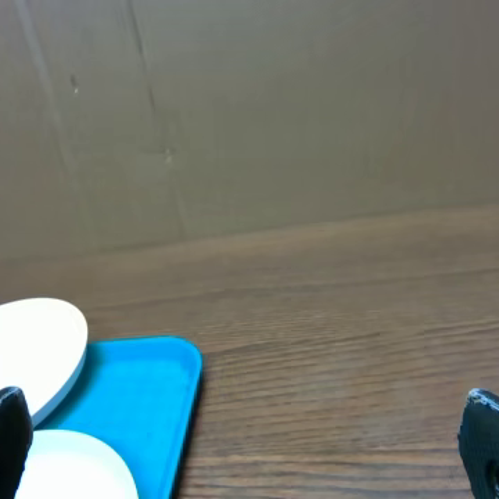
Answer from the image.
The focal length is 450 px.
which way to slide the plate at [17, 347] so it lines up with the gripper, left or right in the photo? Right.
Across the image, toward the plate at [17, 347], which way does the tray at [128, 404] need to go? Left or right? Left.
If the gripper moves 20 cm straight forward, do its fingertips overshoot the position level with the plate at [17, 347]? No.
